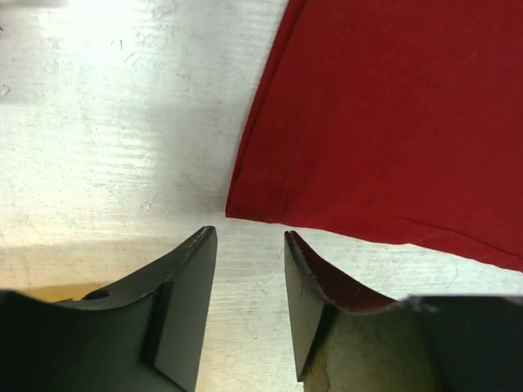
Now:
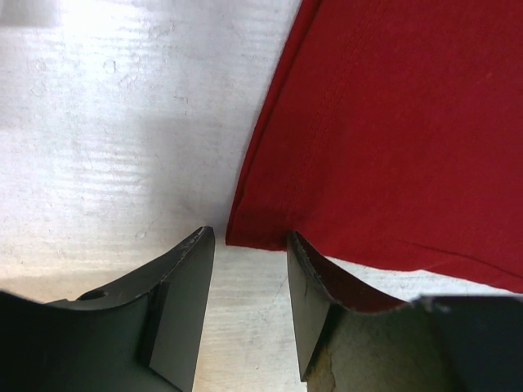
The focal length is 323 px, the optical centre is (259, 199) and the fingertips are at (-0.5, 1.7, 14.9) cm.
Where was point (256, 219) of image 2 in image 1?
[254, 193]
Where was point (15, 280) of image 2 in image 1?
[30, 248]
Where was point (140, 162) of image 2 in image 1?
[145, 137]
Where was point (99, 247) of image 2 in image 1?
[107, 218]
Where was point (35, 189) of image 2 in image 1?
[48, 162]
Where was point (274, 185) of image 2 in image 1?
[271, 160]
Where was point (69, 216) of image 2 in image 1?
[79, 188]
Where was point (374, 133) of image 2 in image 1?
[365, 110]
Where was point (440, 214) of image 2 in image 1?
[428, 189]
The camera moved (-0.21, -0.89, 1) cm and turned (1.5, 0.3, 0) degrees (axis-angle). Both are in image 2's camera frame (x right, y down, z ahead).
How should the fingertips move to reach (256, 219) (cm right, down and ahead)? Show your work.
Match in image 1: (254, 193)
Lens distortion: small
Without the rotation = (254, 193) rotated by (-1.5, -0.3, 0) degrees = (252, 201)
Parallax in y = 201 - 219 = -18 px
Pixels from centre = 201 - 199 = 2 px
Depth = (focal length * move down - pixels from centre * move ahead) / parallax = (323 * (-0.89) - 2 * 1) / (-18) = (-287.47 - 2) / (-18) = -289.47 / (-18) = 16.1 cm
Right of the camera = (x - centre x) * depth / focal length = (256 - 259) * 16.1 / 323 = -0.1 cm
Down from the camera = (y - centre y) * depth / focal length = (219 - 199) * 16.1 / 323 = 1.0 cm
Offset = (right, down, depth) - fingertips = (-0.1, 1.0, 16.1) - (-0.5, 1.7, 14.9) = (0.4, -0.7, 1.2) cm
Between the fingers? maybe
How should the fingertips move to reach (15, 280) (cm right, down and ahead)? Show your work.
Match in image 1: (30, 248)
Lens distortion: small
Without the rotation = (30, 248) rotated by (-1.5, -0.3, 0) degrees = (26, 257)
Parallax in y = 257 - 280 = -23 px
Pixels from centre = 257 - 199 = 58 px
Depth = (focal length * move down - pixels from centre * move ahead) / parallax = (323 * (-0.89) - 58 * 1) / (-23) = (-287.47 - 58) / (-23) = -345.47 / (-23) = 15.0 cm
Right of the camera: about -11.5 cm
Down from the camera: about 3.8 cm
Offset = (right, down, depth) - fingertips = (-11.5, 3.8, 15.0) - (-0.5, 1.7, 14.9) = (-11.0, 2.1, 0.1) cm
Between the fingers? no
